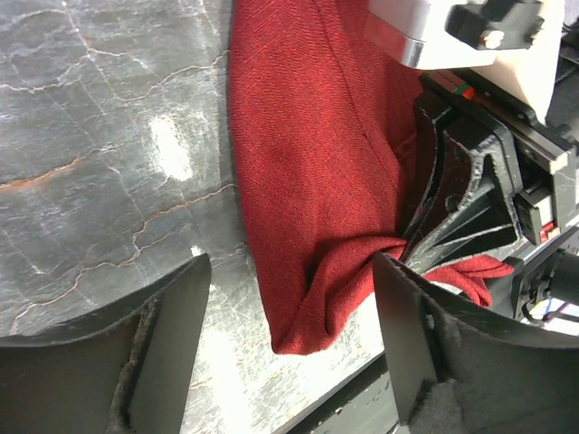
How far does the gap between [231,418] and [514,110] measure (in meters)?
0.21

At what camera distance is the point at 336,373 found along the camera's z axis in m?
0.25

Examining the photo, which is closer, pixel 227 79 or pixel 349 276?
pixel 227 79

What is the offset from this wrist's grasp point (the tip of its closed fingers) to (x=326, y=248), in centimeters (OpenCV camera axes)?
(1.9, -0.2, 4.4)

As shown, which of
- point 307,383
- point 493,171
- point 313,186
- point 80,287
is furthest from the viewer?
point 307,383

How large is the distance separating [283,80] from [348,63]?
4.0 centimetres

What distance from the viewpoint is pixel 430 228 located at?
0.20m

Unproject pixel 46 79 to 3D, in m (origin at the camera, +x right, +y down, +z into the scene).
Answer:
(-0.080, -0.045, 0.113)

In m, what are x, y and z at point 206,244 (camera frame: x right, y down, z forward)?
(-0.040, 0.012, 0.162)

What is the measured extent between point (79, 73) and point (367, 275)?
155 millimetres

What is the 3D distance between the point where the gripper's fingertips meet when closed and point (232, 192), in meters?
0.04

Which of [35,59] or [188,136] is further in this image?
[188,136]

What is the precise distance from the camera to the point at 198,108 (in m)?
0.14

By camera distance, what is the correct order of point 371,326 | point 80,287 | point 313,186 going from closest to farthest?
1. point 80,287
2. point 313,186
3. point 371,326

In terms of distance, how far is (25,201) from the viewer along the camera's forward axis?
4.62 inches

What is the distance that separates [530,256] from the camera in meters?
0.43

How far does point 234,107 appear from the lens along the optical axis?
146 millimetres

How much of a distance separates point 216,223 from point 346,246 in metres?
0.07

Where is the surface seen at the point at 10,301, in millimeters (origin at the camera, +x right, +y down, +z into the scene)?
(-98, 29, 121)

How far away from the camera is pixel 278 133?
0.16 metres

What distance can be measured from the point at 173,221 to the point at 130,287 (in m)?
0.03

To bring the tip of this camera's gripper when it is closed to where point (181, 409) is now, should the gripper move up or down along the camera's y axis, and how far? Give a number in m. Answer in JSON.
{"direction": "down", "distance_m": 0.043}

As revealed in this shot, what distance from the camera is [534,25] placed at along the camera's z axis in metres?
0.11

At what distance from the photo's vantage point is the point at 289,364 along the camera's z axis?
214mm

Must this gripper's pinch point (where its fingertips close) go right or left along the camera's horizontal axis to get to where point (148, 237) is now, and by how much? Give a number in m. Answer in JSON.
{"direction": "left", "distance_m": 0.058}

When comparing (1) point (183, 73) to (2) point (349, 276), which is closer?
(1) point (183, 73)

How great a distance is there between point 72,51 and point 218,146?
0.198 ft
